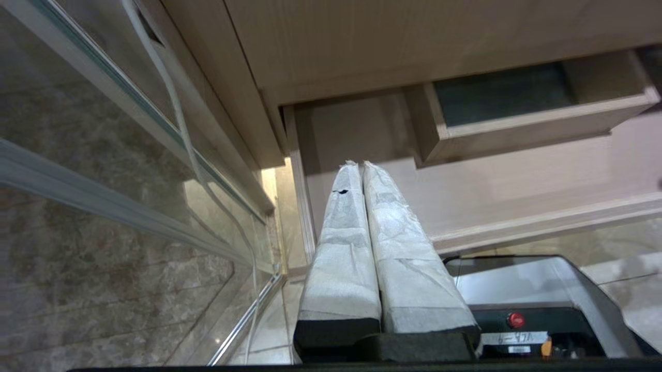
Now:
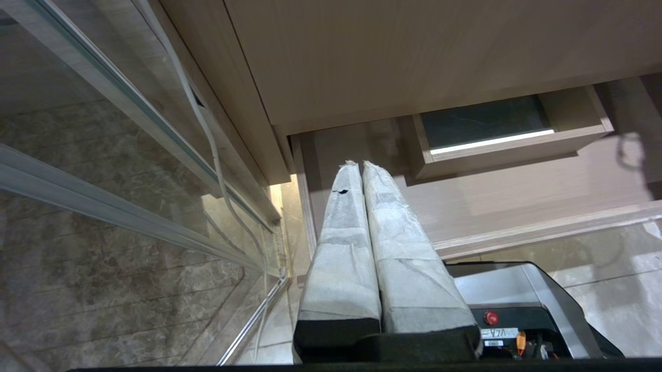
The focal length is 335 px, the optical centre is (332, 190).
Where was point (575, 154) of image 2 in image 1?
[608, 133]
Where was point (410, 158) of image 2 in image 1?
[420, 136]
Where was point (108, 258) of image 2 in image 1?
[83, 253]
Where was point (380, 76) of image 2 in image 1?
[386, 18]
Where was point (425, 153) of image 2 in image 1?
[439, 127]
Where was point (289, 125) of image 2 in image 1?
[280, 93]
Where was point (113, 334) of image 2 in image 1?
[87, 338]
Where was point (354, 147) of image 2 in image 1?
[356, 123]
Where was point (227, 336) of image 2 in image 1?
[214, 340]
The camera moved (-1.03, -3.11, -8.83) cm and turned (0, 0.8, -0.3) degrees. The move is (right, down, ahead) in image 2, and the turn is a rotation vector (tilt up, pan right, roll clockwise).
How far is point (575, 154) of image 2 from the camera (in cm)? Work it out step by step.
In image 1: (608, 133)
Lens distortion: small
With the camera's turn undone = (608, 133) rotated by (0, -0.8, 0.3) degrees = (601, 135)
Disparity in x = 601 − 575 = 26 px
Pixels from centre = 601 − 332 = 269 px
Depth = (focal length × move right − pixels from centre × move ahead) ÷ disparity = (335 × (-1.03) − 269 × (-8.83)) ÷ 26 = (-345.05 − (-2375.27)) ÷ 26 = 2030.22 ÷ 26 = 78.1 cm
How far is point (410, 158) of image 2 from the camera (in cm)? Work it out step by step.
In image 1: (420, 136)
Lens distortion: small
With the camera's turn undone = (420, 136) rotated by (0, -0.8, 0.3) degrees = (415, 137)
Disparity in y = 137 − 158 = -21 px
Pixels from centre = 137 − 190 = -53 px
Depth = (focal length × move down − pixels from centre × move ahead) ÷ disparity = (335 × (-3.11) − (-53) × (-8.83)) ÷ (-21) = (-1041.85 − 467.99) ÷ (-21) = -1509.84 ÷ (-21) = 71.9 cm
